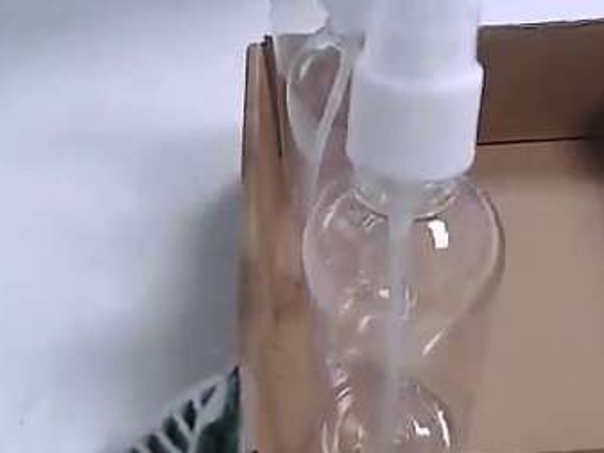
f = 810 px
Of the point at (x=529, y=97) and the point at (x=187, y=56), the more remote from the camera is the point at (x=187, y=56).
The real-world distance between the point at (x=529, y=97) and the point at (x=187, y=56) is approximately 6.5 in.
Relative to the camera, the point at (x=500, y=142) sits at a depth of 12.6 in.
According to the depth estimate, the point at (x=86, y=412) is 10.0 in from the camera.
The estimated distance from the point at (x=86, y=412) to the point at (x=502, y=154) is 7.1 in.
